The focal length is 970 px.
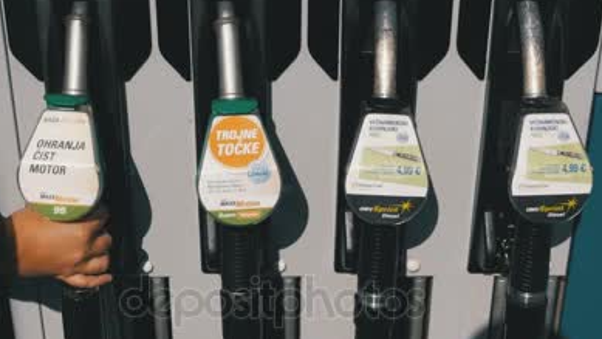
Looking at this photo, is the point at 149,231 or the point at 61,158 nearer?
the point at 61,158

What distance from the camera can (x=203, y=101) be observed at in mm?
1032

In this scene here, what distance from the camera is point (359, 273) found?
1.04 meters

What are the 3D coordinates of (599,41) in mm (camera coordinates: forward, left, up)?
(1034, -314, 135)

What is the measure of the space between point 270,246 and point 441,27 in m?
0.31

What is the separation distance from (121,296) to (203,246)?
132 millimetres

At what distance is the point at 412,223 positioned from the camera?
1.11m

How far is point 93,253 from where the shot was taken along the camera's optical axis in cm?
104

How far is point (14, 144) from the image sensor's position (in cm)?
106

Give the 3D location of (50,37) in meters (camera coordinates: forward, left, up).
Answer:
(1.00, 0.26, 0.14)

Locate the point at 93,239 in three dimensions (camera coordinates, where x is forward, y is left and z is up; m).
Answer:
(1.03, 0.22, -0.07)

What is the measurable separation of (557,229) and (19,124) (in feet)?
2.02

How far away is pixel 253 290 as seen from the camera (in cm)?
104

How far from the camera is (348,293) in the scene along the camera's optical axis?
1154mm

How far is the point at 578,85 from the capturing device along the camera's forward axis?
1.05 m

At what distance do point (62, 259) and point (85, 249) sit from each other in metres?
0.03

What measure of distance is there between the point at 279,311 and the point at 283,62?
32cm

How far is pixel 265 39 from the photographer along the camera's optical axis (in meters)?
1.01

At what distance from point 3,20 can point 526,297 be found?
62 centimetres

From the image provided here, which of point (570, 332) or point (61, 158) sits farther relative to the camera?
point (570, 332)
